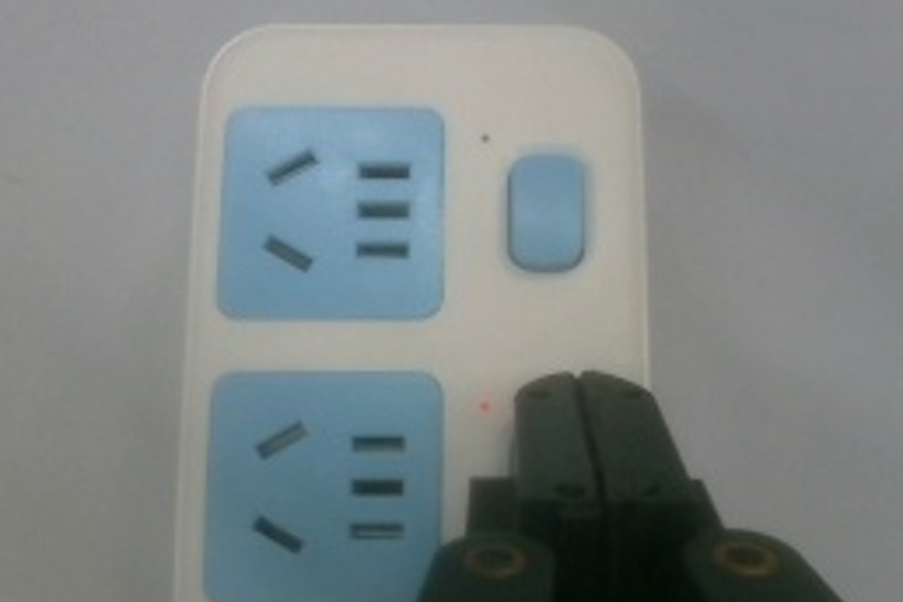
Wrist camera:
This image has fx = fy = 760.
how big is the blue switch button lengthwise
Approximately 1.8 centimetres.
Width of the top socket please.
Approximately 3.3 centimetres.
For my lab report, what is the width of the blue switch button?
Approximately 1.1 centimetres.
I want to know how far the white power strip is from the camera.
Approximately 11.7 centimetres.
